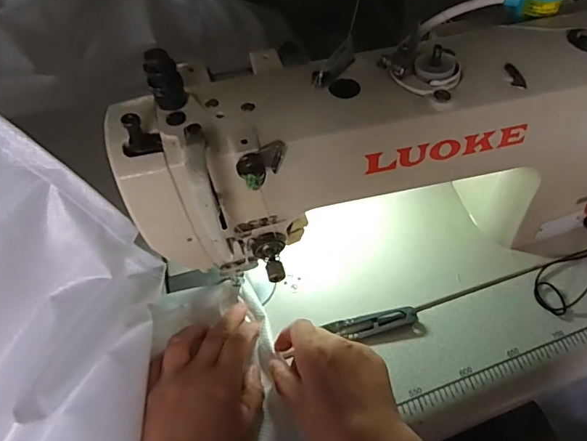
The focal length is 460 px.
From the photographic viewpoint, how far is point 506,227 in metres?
0.456

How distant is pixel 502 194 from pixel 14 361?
43.7 centimetres

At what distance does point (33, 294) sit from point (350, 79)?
0.278 metres

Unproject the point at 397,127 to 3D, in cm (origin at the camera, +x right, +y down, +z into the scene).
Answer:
(7.1, -6.2, 29.5)

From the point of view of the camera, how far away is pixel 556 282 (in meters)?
0.440

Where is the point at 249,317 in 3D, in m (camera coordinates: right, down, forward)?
(-0.036, 0.092, 0.457)

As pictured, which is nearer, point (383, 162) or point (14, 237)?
point (383, 162)

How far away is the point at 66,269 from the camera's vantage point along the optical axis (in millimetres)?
380

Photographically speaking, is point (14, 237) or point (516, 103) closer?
point (516, 103)

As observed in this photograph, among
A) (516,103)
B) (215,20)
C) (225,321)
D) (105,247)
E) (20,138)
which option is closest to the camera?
(516,103)

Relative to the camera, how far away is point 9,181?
0.348 m

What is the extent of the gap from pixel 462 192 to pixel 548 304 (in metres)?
0.156

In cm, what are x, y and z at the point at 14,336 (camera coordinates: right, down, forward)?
(-19.4, 8.2, 37.8)

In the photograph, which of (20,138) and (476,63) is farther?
(20,138)

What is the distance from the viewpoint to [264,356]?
42.6cm

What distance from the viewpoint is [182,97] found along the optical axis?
0.306m

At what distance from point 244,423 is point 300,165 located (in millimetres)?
214

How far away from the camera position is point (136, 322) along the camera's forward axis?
0.403 m

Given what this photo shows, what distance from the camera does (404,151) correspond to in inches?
12.13

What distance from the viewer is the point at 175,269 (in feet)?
1.641

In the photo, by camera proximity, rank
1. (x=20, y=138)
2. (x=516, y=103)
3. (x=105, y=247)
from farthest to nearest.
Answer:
(x=105, y=247)
(x=20, y=138)
(x=516, y=103)

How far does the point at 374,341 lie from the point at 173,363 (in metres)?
0.174

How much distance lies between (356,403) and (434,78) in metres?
0.237
